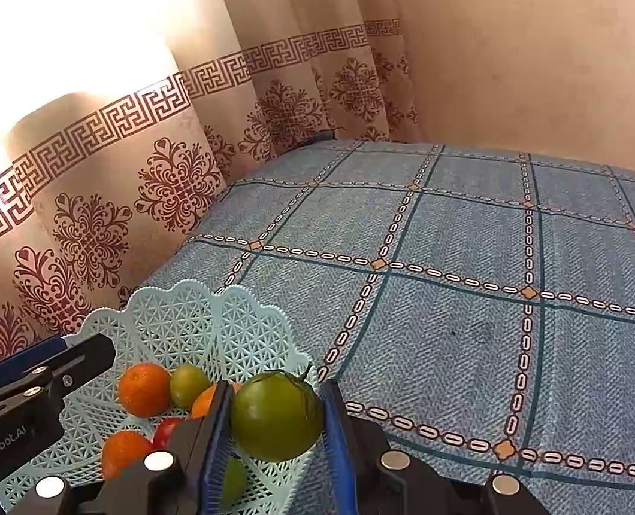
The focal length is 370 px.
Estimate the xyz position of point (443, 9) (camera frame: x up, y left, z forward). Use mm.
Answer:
(709, -373, 831)

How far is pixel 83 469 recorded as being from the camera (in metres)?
0.184

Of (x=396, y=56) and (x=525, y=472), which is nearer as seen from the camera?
(x=525, y=472)

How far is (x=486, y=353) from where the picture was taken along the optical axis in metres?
0.222

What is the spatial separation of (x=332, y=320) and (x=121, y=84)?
365 millimetres

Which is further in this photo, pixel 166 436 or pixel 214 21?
pixel 214 21

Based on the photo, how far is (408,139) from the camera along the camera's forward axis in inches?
43.25

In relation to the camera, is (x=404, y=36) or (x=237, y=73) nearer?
(x=237, y=73)

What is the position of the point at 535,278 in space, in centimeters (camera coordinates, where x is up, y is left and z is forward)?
(-1.2, -17.7, 26.1)

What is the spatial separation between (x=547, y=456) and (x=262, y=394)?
171 millimetres

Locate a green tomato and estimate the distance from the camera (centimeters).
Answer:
(278, 417), 9.9 centimeters

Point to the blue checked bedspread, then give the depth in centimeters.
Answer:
[520, 238], 30.0 centimeters

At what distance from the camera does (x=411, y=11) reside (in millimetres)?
877

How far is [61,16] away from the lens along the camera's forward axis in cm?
29.8

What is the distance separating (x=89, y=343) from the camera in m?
0.149

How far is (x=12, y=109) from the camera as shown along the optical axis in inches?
11.21

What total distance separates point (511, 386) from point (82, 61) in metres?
0.529

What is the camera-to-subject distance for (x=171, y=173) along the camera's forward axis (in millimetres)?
434

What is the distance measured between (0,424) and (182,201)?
410 mm
